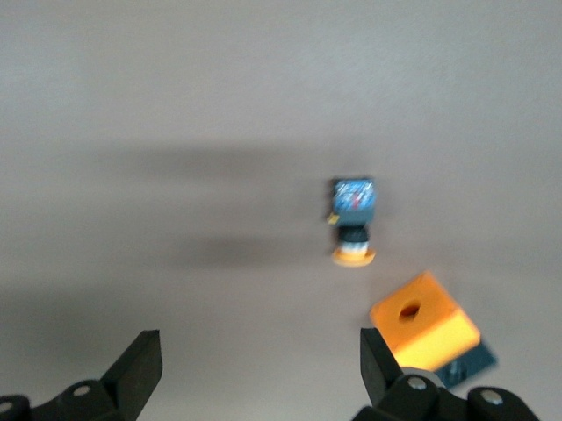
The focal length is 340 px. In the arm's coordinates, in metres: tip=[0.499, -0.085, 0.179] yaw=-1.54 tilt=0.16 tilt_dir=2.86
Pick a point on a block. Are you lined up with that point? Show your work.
Block: at (422, 330)
Going straight down, the gripper lands at: (278, 225)
Offset right in the image ≈ 0.123 m
Offset up in the image ≈ -0.071 m
Image right, in the arm's axes = (cos(yaw), sin(yaw)) = (cos(-1.54), sin(-1.54)) = (0.031, -1.000)
Image up, in the arm's axes = (-sin(yaw), cos(yaw)) = (1.000, 0.031)
Move = offset right × image right + offset up × image up = 0.123 × (0.031, -1.000) + (-0.071) × (1.000, 0.031) = (-0.067, -0.125) m
Goal = tip + move = (0.499, -0.085) + (-0.067, -0.125) = (0.432, -0.210) m
Length of the move = √((-0.067)² + (-0.125)²) = 0.142 m
Lined up (within 0.02 m)? 0.142 ≥ 0.02, so no
